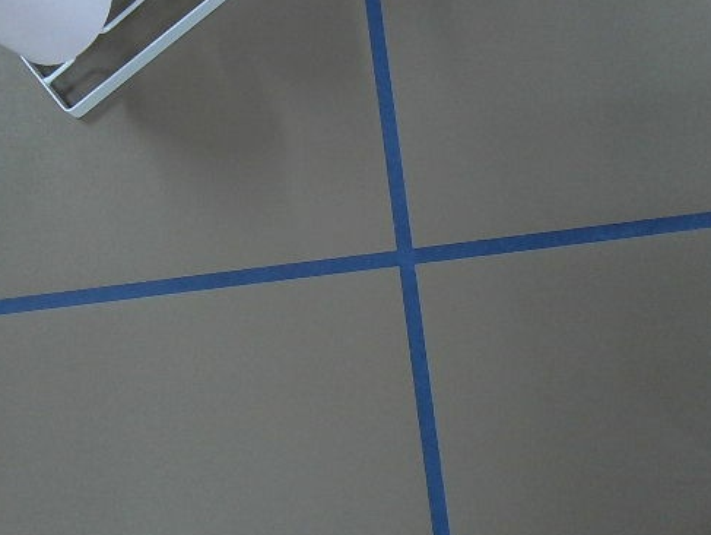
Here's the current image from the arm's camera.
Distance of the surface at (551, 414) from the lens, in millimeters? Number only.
416
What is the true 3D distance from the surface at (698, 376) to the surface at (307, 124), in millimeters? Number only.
284
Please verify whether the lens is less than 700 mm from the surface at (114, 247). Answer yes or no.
Yes.
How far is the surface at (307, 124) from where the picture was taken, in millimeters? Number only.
436
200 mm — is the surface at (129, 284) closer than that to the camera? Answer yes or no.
No.
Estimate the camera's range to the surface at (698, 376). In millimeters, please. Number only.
413
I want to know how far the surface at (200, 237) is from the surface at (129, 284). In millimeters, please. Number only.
55
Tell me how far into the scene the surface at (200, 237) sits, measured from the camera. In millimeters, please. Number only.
435
